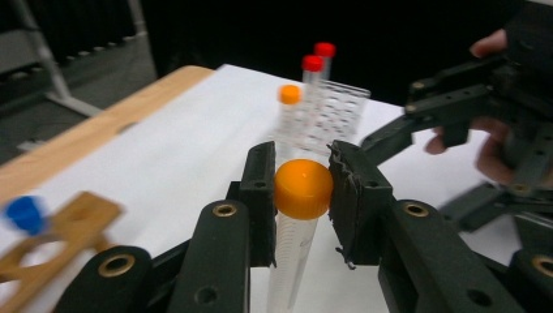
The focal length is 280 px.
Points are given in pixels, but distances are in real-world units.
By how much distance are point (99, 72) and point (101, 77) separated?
0.093 meters

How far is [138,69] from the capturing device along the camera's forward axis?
195.4 cm

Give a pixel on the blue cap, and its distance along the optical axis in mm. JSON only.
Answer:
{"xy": [24, 213], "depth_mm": 152}

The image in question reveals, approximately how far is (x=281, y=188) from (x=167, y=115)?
0.402m

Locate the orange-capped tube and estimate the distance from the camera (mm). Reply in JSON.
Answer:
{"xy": [295, 226], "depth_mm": 97}

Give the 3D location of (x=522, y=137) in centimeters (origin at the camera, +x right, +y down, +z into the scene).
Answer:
(15.3, -1.2, 17.4)

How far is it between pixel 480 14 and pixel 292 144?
77.3cm

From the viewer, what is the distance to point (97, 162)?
0.352 meters

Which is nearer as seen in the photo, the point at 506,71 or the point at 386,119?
the point at 506,71

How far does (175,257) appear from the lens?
0.064 meters

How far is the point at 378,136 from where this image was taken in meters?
0.188

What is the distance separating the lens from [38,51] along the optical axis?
1353mm

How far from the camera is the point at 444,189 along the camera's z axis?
349mm

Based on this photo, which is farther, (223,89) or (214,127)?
(223,89)

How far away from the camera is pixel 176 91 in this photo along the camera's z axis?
53.6cm

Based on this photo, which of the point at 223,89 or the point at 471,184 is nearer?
the point at 471,184

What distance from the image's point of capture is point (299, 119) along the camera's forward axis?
0.325 metres

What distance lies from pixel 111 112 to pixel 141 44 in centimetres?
216.8

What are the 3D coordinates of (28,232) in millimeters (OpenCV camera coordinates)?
(-143, 43, 162)
